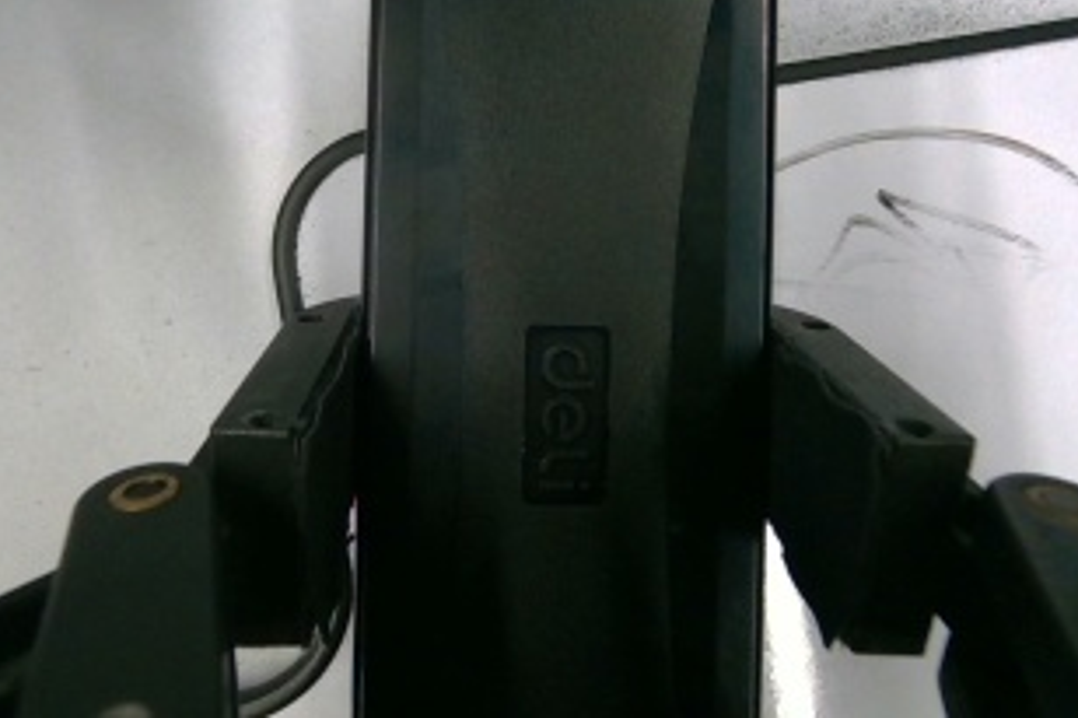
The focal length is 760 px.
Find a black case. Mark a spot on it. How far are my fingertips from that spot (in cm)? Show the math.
Where the fingertips would meet: at (534, 341), depth ≈ 11.2 cm
Black case: at (561, 453), depth ≈ 7.7 cm
Forward = object depth − fingertip depth = 7.7 − 11.2 = -3.5 cm
Right of the fingertips ≈ 0.0 cm
Down from the fingertips ≈ 0.9 cm
Distance = √(forward² + right² + down²) = √((-3.5)² + 0.0² + 0.9²) = 3.6 cm
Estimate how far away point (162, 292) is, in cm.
11.9
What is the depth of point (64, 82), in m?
0.12
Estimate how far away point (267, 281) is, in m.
0.12
